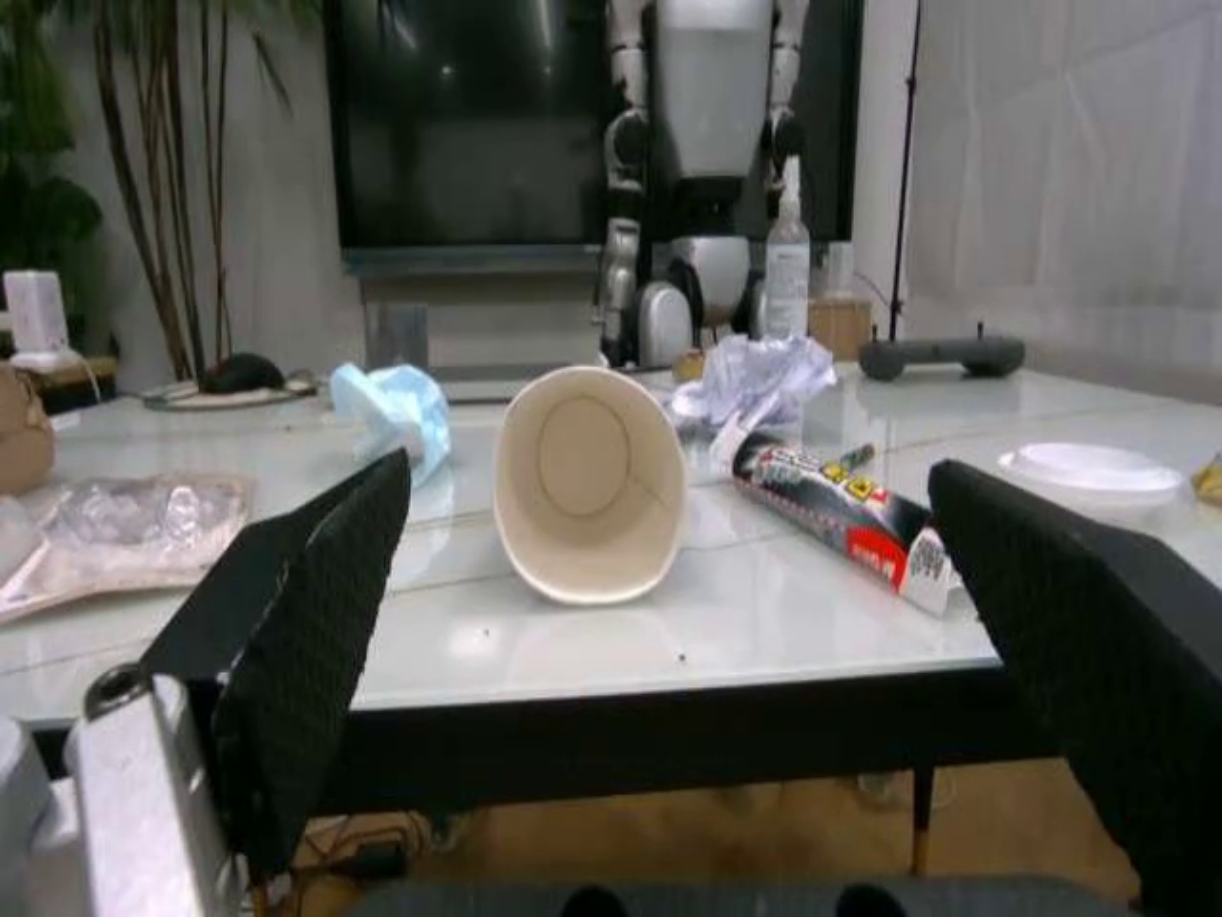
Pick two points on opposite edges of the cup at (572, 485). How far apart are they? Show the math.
True size: about 9.0 cm
Edges: (495, 485), (684, 485)
Size in the image = 684 - 495 = 189 px
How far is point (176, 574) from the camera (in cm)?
31.3
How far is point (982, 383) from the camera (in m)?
0.832
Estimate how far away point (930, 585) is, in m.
0.280
